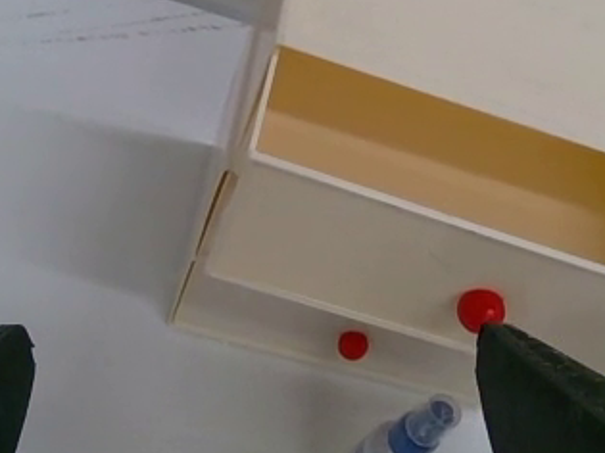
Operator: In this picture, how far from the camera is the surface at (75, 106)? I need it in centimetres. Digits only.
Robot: 56.6
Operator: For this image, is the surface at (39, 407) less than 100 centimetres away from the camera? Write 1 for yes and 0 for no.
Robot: 1
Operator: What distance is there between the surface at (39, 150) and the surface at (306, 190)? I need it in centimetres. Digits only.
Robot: 32.6
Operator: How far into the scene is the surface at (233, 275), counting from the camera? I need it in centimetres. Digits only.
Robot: 31.5
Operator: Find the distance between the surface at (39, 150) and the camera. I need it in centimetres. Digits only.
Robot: 53.1
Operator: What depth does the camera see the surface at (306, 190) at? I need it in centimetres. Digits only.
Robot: 26.9
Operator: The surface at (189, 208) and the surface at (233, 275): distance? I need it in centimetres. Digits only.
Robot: 23.8
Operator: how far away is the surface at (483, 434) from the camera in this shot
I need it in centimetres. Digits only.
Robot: 51.1
